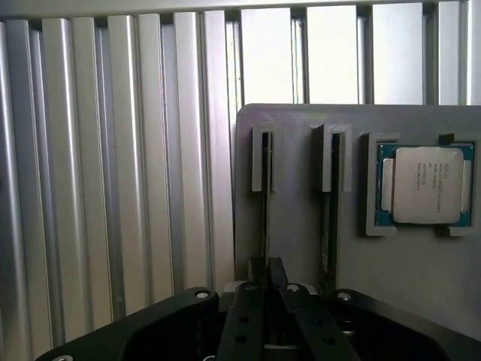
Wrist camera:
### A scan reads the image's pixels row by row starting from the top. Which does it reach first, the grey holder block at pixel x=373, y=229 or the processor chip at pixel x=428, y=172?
The processor chip.

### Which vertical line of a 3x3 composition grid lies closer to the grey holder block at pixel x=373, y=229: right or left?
Right.

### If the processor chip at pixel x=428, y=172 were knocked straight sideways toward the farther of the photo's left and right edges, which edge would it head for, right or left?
Left.

